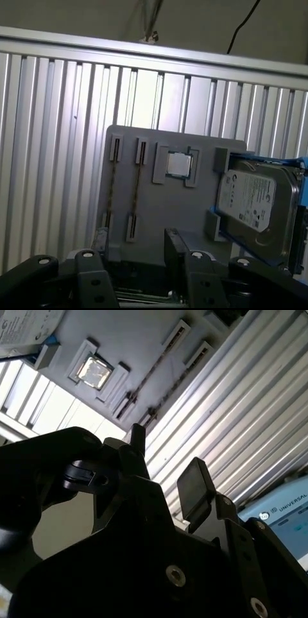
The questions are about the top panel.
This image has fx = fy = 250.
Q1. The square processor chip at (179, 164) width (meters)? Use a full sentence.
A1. The true width of the square processor chip at (179, 164) is 0.032 meters.

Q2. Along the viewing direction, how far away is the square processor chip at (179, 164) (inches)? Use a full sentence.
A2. Looking through the camera, the square processor chip at (179, 164) is about 14.0 inches away.

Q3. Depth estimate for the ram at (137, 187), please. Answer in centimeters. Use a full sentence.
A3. Measured from the camera, the ram at (137, 187) is 36.2 centimeters away.

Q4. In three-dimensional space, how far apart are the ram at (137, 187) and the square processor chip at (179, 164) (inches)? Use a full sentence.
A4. Measured point to point, the ram at (137, 187) and the square processor chip at (179, 164) are 2.7 inches apart.

